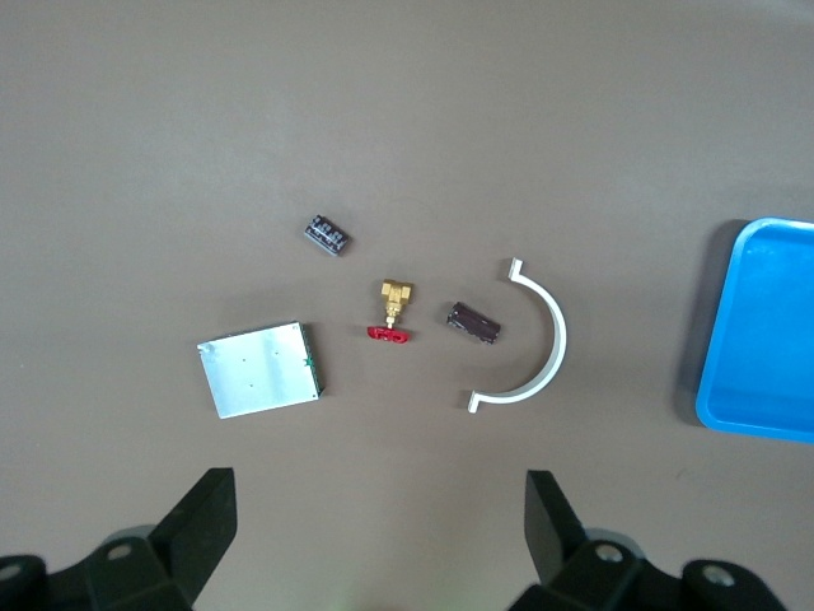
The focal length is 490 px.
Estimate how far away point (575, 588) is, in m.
0.091
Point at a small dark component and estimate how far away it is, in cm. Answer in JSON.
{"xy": [462, 317], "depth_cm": 60.1}
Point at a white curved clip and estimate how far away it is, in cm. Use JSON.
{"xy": [538, 382], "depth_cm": 61.5}
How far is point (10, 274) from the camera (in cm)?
62.4
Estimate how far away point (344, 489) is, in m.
0.666
